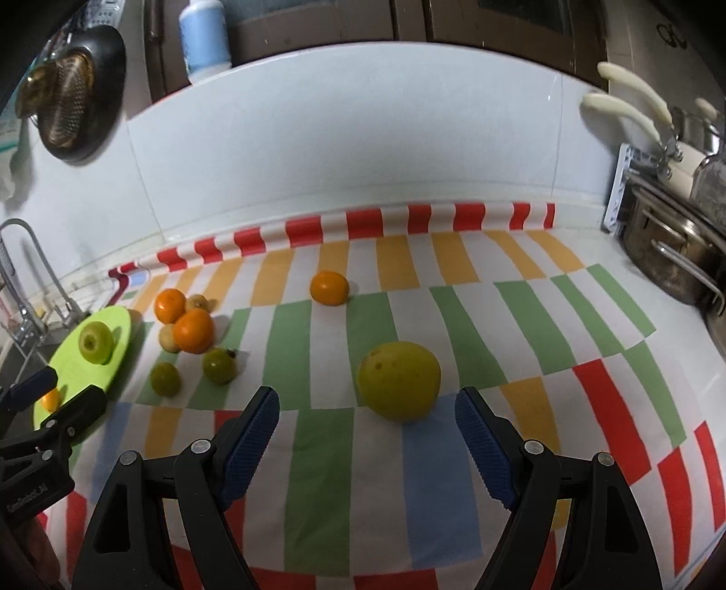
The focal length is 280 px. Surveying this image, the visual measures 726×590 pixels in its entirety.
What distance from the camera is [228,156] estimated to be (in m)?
0.276

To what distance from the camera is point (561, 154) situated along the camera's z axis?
0.286m

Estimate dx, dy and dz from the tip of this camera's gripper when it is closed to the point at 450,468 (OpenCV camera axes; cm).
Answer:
(4.8, 5.6, 1.2)

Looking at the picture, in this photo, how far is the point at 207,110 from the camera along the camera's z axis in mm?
228

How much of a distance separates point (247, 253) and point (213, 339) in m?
0.152

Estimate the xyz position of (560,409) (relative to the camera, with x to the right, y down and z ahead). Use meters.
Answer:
(0.137, 0.069, 0.155)

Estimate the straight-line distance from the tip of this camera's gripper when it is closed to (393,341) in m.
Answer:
0.095

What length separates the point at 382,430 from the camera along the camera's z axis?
0.543 feet

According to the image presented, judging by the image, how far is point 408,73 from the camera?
0.227m

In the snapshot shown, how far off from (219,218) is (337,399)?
11.78 inches

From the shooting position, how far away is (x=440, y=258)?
30.0 cm

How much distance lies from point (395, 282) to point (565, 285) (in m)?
0.191

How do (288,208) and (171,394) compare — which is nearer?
(171,394)

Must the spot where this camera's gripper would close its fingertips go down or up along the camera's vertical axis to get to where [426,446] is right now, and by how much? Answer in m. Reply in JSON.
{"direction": "down", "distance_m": 0.046}

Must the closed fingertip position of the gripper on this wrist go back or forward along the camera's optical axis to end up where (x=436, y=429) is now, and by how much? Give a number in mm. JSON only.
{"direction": "forward", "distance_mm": 33}

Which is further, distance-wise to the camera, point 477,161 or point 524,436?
point 477,161

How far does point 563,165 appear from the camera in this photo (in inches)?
11.71

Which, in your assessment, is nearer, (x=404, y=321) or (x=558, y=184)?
(x=404, y=321)

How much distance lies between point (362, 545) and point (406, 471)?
0.171ft

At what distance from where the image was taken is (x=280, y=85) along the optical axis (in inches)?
8.91

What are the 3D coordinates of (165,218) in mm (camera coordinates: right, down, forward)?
(-296, -137, 315)

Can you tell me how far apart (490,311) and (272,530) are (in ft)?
0.784

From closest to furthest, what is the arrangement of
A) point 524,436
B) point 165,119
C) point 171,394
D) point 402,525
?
point 402,525, point 524,436, point 171,394, point 165,119

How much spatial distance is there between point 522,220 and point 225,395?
1.343 feet

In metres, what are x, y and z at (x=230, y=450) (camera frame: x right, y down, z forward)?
(-0.040, 0.041, 0.068)

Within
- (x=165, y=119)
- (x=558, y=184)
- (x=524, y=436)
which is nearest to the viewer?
(x=524, y=436)

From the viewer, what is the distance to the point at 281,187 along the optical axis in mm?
315
